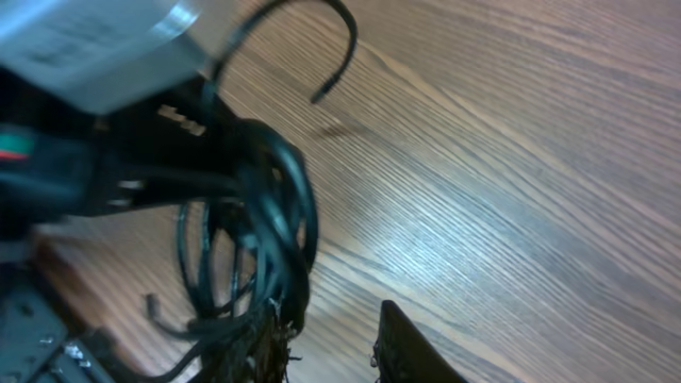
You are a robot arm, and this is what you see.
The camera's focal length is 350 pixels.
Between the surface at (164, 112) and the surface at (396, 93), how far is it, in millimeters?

247mm

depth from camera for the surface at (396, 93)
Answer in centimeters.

32.6cm

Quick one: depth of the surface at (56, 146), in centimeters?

8.9cm

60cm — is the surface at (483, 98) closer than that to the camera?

yep

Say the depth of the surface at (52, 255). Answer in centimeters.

32.7cm

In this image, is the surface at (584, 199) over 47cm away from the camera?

nope

